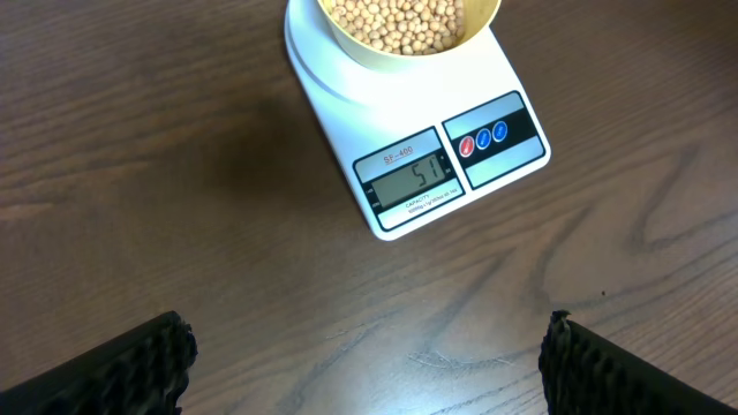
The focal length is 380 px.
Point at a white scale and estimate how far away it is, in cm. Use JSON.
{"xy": [436, 140], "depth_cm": 27.3}
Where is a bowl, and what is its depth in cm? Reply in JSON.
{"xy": [381, 61], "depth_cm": 23.3}
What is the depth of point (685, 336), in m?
0.286
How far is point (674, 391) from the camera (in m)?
0.062
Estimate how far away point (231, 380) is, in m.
0.254
